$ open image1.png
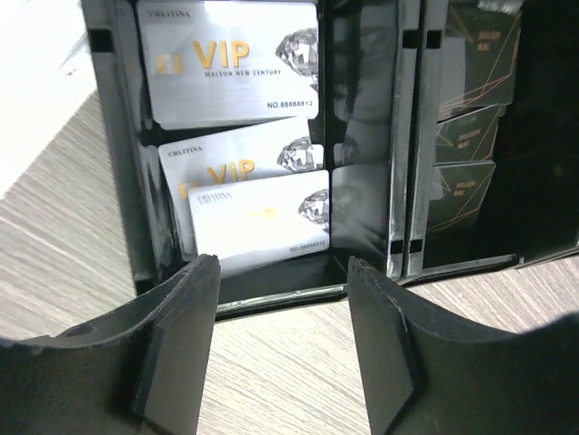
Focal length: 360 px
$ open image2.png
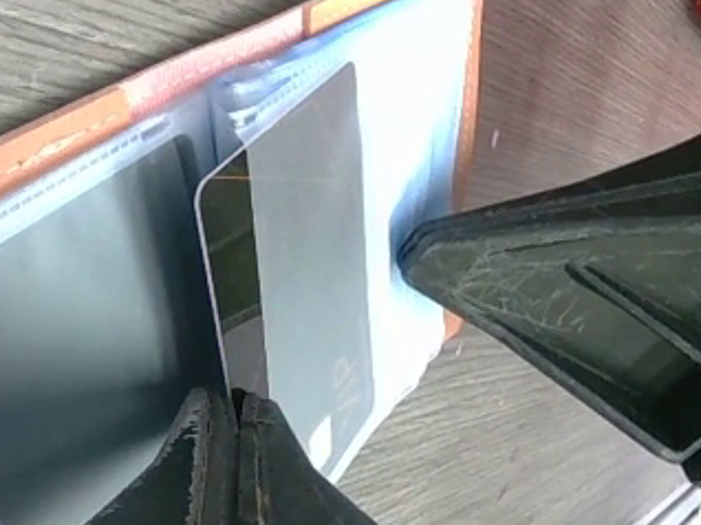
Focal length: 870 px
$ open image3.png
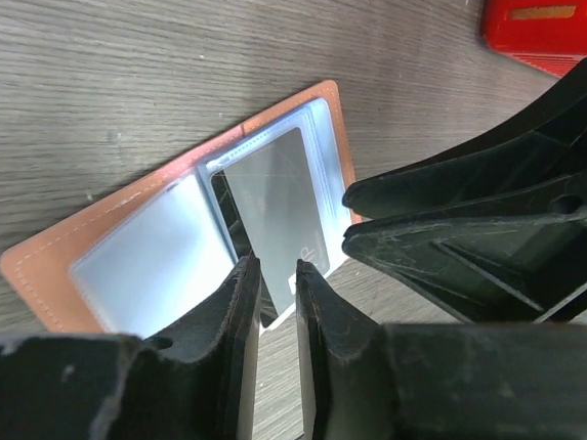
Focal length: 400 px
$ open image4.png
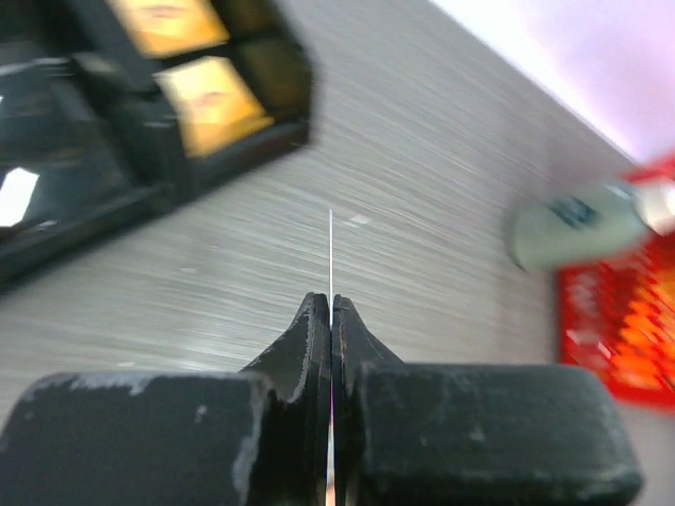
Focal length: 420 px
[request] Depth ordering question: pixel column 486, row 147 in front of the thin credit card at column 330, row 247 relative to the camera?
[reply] no
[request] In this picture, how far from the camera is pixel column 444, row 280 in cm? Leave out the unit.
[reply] 43.2
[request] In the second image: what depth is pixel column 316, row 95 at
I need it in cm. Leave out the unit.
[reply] 15.1
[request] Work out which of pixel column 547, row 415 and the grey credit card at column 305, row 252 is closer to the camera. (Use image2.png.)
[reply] grey credit card at column 305, row 252
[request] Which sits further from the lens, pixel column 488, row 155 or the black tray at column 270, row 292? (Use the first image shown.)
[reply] pixel column 488, row 155
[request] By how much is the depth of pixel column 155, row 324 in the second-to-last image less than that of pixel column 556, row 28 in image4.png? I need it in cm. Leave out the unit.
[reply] 39.7
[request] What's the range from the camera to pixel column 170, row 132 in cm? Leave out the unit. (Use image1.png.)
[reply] 18.8
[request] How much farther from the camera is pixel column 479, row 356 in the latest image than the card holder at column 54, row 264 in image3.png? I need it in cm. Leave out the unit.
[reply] 30.7
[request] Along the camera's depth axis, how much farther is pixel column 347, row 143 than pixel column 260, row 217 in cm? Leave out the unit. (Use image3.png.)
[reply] 4.3
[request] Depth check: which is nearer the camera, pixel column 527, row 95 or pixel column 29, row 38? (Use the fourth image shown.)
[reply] pixel column 29, row 38
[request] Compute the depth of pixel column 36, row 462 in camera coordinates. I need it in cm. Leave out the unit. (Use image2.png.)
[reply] 12.3
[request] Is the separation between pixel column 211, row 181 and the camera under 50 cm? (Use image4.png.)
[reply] yes
